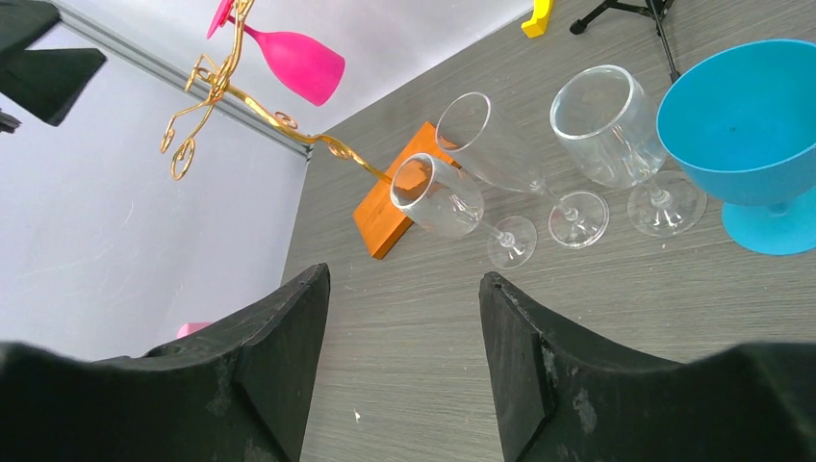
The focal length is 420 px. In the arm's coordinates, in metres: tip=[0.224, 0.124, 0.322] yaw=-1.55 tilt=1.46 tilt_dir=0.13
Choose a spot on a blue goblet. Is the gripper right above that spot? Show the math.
Blue goblet: at (738, 108)
Spot straight below the gripper: (672, 389)
Error right in the picture ≈ 0.118 m
Error up in the picture ≈ 0.155 m
Picture right, in the arm's axes = (cos(yaw), sin(yaw)) = (cos(-1.55), sin(-1.55)) = (0.021, -1.000)
Picture up, in the arm's axes = (-sin(yaw), cos(yaw)) = (1.000, 0.021)
Move = error right × picture right + error up × picture up = 0.118 × (0.021, -1.000) + 0.155 × (1.000, 0.021) = (0.157, -0.115) m
Target = tip + move = (0.224, 0.124) + (0.157, -0.115) = (0.381, 0.009) m
Length of the move = √(0.157² + (-0.115)²) = 0.195 m
Lined up (within 0.02 m)? 0.195 ≥ 0.02, so no
